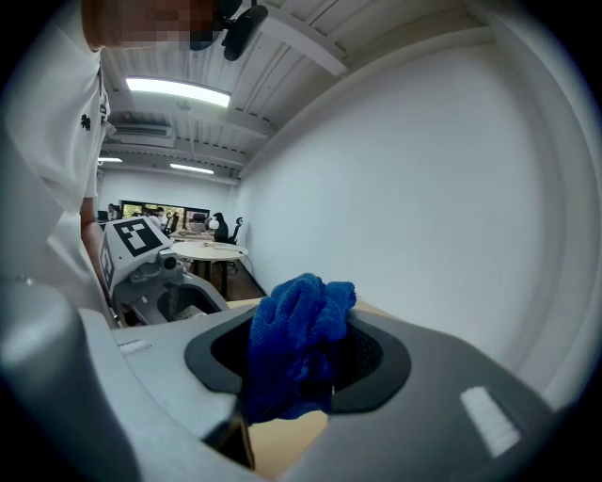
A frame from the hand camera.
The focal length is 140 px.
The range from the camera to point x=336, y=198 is 1.03 metres.
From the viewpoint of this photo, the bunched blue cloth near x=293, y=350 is 0.07 metres away.
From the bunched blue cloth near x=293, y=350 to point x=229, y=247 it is 1.97 metres.
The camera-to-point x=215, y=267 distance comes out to 2.60 metres.
